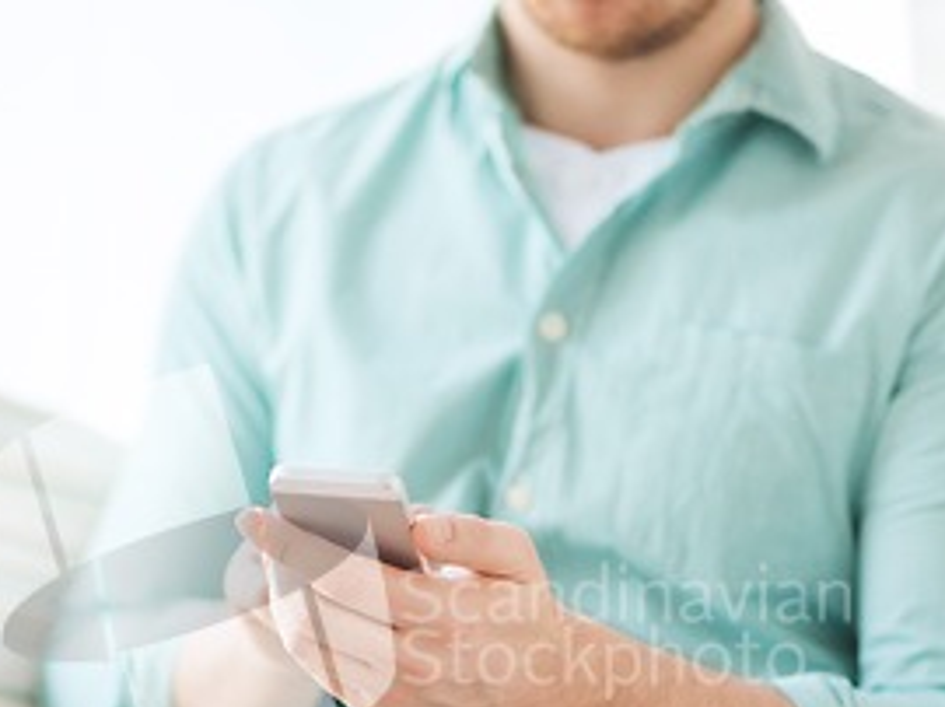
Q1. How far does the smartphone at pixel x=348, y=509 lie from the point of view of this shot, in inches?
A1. 62.1 in

